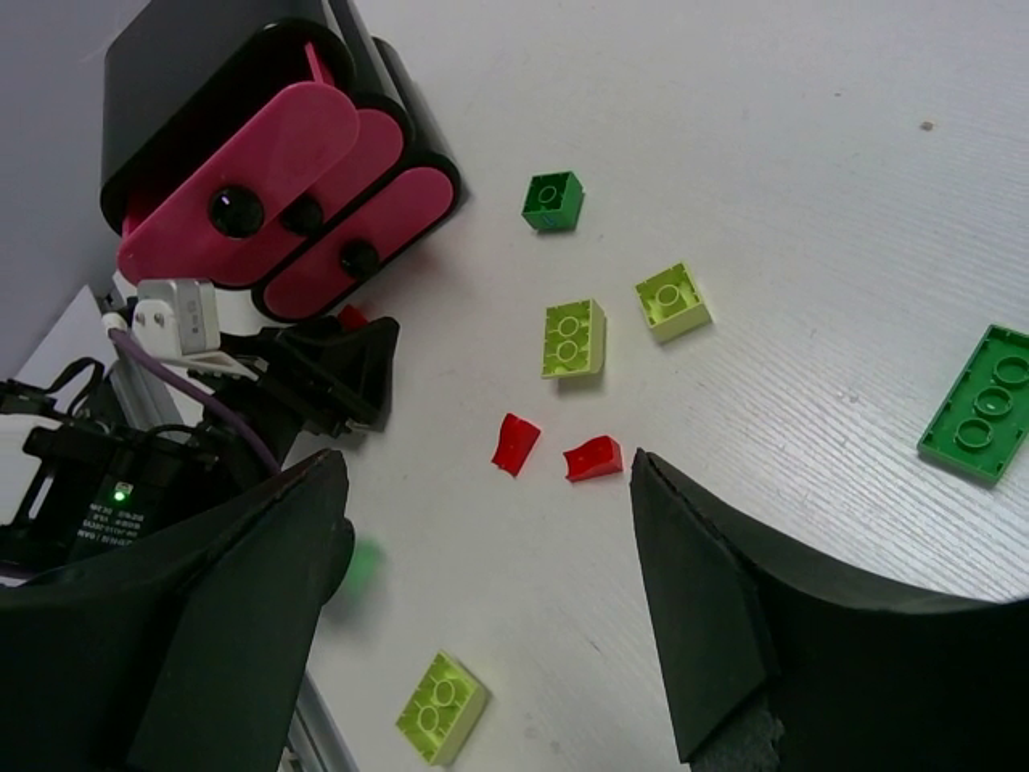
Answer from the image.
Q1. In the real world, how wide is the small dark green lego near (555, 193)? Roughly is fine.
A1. 39 mm

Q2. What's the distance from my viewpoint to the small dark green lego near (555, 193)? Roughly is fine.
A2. 421 mm

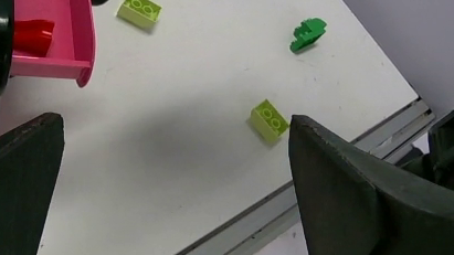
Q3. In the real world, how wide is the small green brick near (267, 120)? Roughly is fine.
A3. 47 mm

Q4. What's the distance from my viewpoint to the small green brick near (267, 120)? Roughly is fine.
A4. 547 mm

